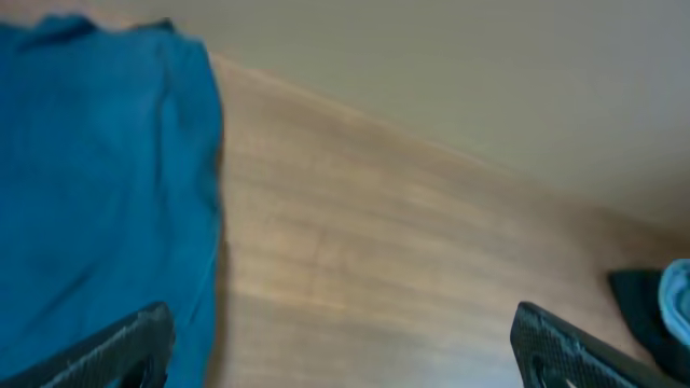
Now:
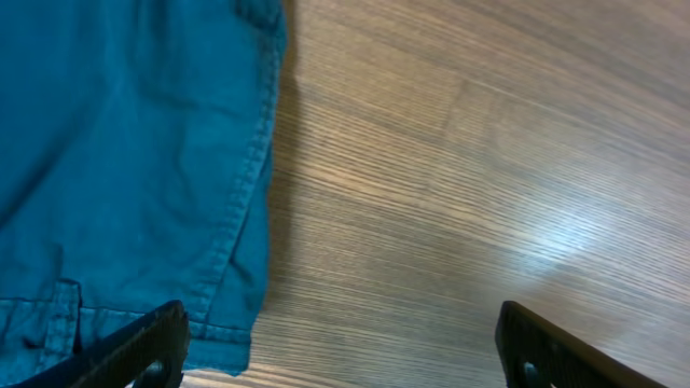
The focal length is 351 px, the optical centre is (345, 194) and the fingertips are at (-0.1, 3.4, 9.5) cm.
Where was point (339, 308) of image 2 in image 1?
[263, 378]
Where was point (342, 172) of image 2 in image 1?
[258, 286]
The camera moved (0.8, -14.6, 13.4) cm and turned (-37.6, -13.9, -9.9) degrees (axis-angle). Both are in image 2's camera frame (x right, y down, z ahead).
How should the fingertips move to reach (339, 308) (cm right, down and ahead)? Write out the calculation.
Match in image 1: (263, 378)
Lens distortion: small
Corrected for the turn = (263, 378) rotated by (37.6, 13.9, 9.9) degrees = (348, 124)
Shift in y = 124 − 308 = -184 px
Pixels from centre = 124 − 194 = -70 px
Depth = (focal length × move down − pixels from centre × move ahead) / shift = (351 × (-14.6) − (-70) × 13.4) / (-184) = (-5124.6 − (-938)) / (-184) = -4186.6 / (-184) = 22.8 cm
Right of the camera = (x − centre x) × depth / focal length = (339 − 345) × 22.8 / 351 = -0.4 cm
Down from the camera = (y − centre y) × depth / focal length = (308 − 194) × 22.8 / 351 = 7.4 cm
From the fingertips = (right, down, depth) − fingertips = (-0.4, 7.4, 22.8) − (-0.1, 3.4, 9.5) = (-0.3, 4.0, 13.3) cm
Between the fingers? no
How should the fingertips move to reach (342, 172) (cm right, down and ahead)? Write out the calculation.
Match in image 1: (258, 286)
Lens distortion: small
Corrected for the turn = (258, 286) rotated by (37.6, 13.9, 9.9) degrees = (351, 37)
Shift in y = 37 − 172 = -135 px
Pixels from centre = 37 − 194 = -157 px
Depth = (focal length × move down − pixels from centre × move ahead) / shift = (351 × (-14.6) − (-157) × 13.4) / (-135) = (-5124.6 − (-2103.8)) / (-135) = -3020.8 / (-135) = 22.4 cm
Right of the camera = (x − centre x) × depth / focal length = (342 − 345) × 22.4 / 351 = -0.2 cm
Down from the camera = (y − centre y) × depth / focal length = (172 − 194) × 22.4 / 351 = -1.4 cm
From the fingertips = (right, down, depth) − fingertips = (-0.2, -1.4, 22.4) − (-0.1, 3.4, 9.5) = (-0.1, -4.8, 12.9) cm
Between the fingers? no
